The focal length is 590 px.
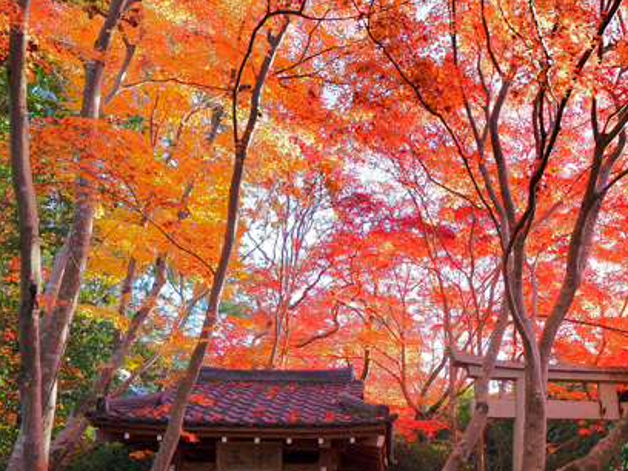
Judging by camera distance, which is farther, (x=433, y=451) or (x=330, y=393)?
(x=433, y=451)

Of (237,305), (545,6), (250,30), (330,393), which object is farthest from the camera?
(237,305)

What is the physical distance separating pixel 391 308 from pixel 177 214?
6.14m

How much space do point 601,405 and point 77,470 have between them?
32.6 ft

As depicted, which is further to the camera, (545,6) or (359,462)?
(359,462)

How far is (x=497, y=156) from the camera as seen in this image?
5585 mm

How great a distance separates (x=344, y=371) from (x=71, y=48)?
20.4ft

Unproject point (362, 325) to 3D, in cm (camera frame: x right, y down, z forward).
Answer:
(123, 223, 1435)

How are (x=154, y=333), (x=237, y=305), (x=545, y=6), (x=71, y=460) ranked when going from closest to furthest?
(x=545, y=6), (x=71, y=460), (x=154, y=333), (x=237, y=305)

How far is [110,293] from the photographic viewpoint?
656 inches

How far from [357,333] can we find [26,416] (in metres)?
10.1

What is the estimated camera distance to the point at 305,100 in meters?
8.82

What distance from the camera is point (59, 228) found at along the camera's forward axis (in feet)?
40.4

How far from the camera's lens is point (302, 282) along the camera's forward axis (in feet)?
45.6

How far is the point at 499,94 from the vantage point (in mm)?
5863

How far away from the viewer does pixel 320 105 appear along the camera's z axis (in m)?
8.76

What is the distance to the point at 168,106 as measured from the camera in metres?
11.0

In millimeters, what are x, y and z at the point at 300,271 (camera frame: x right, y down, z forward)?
(-217, 864, 13701)

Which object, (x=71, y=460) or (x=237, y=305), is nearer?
(x=71, y=460)

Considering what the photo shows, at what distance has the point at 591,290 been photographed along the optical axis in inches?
431

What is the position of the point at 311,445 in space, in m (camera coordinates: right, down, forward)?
(-0.02, 3.01, 8.27)

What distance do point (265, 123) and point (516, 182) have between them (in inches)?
158

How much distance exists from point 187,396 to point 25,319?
142 centimetres
